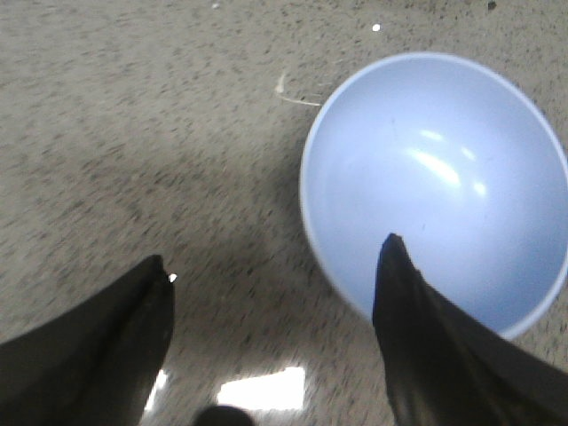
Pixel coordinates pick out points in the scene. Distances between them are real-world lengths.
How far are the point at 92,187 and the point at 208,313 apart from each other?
0.09m

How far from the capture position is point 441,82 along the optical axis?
0.736 ft

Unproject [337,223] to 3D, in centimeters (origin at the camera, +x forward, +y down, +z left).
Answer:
(23.6, 1.5, -2.9)

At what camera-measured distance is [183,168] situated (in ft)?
0.77

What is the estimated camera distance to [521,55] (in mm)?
293

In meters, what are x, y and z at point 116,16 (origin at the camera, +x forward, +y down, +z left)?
(0.249, -0.101, 0.094)

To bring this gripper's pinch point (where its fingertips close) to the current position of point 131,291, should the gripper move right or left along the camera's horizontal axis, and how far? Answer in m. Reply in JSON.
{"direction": "left", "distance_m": 0.031}

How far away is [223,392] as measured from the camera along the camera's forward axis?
8.46 inches

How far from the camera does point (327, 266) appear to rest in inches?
7.10

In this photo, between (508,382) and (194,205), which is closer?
(508,382)

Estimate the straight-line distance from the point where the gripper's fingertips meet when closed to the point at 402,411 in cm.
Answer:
3.5

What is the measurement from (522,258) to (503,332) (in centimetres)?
4.8

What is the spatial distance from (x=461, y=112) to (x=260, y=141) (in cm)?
10.9

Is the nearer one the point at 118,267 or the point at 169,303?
the point at 169,303

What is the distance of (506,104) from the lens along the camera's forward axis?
0.22 metres

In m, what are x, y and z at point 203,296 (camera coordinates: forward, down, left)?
(0.223, 0.052, 0.041)

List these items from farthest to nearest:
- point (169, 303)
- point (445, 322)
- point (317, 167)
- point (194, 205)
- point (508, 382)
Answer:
point (194, 205) → point (317, 167) → point (169, 303) → point (445, 322) → point (508, 382)

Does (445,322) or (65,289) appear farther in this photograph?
(65,289)

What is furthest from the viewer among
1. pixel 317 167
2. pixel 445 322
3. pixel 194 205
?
pixel 194 205

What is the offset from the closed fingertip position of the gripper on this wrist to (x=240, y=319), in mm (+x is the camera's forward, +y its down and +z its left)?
(108, 30, 22)

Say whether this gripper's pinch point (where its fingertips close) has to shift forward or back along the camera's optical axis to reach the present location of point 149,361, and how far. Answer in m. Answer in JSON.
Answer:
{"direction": "back", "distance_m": 0.019}

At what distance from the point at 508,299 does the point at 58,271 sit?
0.21 metres

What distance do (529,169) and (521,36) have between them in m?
0.12

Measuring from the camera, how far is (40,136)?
22.6cm

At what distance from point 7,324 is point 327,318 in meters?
0.15

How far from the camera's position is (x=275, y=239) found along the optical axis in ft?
0.78

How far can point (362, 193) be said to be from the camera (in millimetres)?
245
